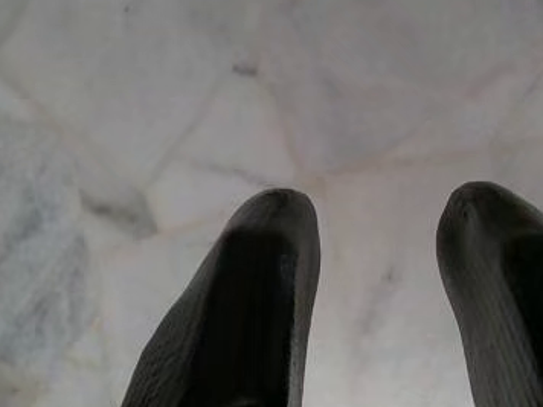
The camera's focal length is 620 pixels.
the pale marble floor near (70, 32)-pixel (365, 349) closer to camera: pixel (365, 349)
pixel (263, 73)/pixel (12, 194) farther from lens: pixel (12, 194)
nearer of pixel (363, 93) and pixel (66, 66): pixel (363, 93)
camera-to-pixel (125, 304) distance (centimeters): 83.0
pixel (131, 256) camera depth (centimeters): 83.0
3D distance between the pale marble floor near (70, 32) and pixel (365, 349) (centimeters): 57.8
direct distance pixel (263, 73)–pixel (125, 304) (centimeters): 34.3
